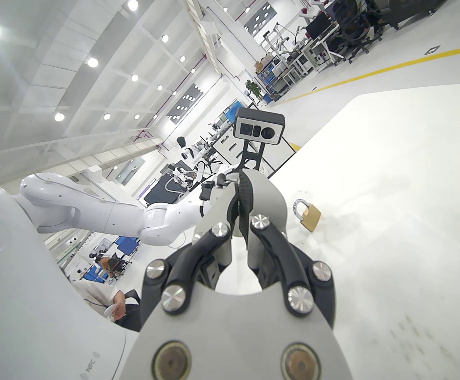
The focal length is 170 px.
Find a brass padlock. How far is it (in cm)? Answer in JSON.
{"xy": [308, 215], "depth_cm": 32.3}
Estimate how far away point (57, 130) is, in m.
3.26
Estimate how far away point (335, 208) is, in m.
0.32
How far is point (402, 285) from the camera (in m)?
0.17
